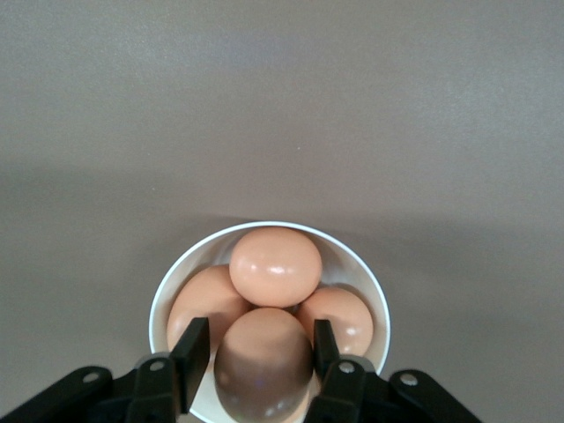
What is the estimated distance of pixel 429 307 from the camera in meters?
0.216

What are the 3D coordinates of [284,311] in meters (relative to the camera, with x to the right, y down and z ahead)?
(0.000, 0.046, 0.159)

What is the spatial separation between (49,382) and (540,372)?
32.4 centimetres

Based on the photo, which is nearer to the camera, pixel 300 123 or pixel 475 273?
pixel 300 123

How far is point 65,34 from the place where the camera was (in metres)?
0.179

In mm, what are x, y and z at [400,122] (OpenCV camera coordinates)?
(66, -52, 193)

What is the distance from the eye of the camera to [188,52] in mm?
183

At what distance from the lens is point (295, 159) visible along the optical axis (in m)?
0.196

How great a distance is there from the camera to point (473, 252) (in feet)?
0.688

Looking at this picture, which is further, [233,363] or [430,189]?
[430,189]

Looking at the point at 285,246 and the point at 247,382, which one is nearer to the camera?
the point at 247,382

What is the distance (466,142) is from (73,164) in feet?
0.742

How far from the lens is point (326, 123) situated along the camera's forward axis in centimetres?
19.2

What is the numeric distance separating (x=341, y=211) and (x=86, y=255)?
0.154 m

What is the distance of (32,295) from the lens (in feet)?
0.678

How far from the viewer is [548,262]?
0.698ft
